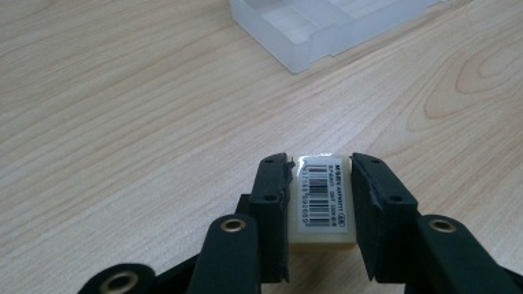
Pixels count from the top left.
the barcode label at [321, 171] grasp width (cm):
1.4
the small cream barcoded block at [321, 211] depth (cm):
9.4
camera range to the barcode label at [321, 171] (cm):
10.4
